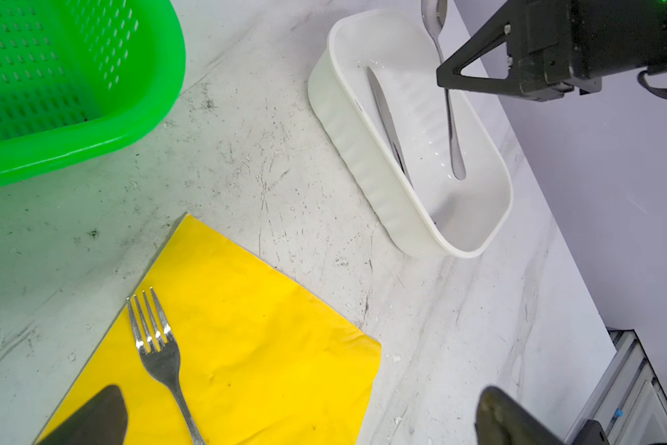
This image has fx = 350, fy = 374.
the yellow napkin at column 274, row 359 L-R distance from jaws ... left 0.8 inches
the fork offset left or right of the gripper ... left 3.3 inches
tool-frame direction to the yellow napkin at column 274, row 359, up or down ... down
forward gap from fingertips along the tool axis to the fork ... 3.8 inches
